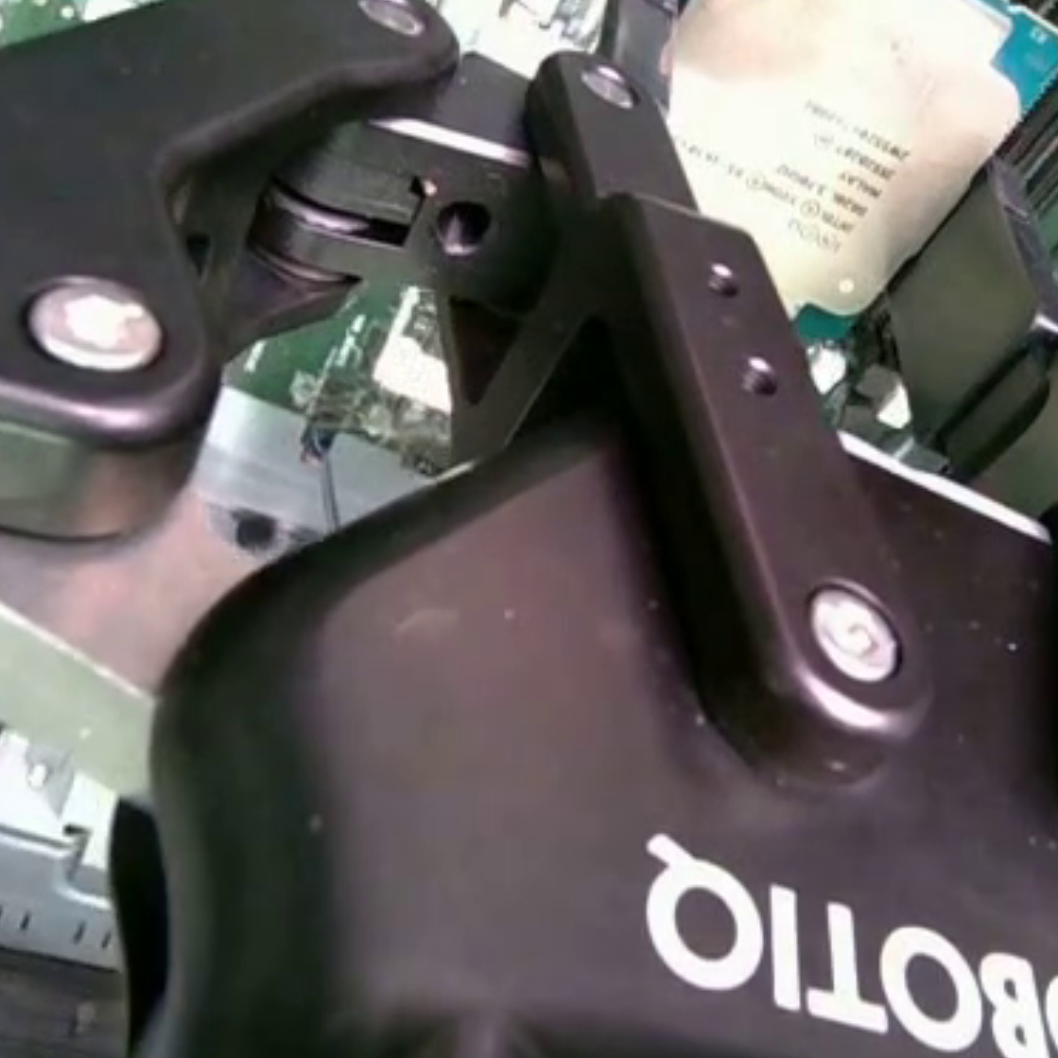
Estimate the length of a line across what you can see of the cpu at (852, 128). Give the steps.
Physical size ≈ 4.0 cm
Edges: (683, 16), (957, 199)
Size in the image = √((957 - 683)² + (199 - 16)²) = 329 px
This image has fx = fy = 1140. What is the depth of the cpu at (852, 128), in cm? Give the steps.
Distance from the camera = focal length × physical size / size in the image = 1140 × 4.0 / 329 = 13.9 cm
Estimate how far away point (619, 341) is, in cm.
7.9
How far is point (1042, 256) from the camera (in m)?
0.130
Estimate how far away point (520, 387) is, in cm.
9.4
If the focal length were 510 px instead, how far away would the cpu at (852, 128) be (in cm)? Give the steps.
Distance from the camera = focal length × physical size / size in the image = 510 × 4.0 / 329 = 6.2 cm
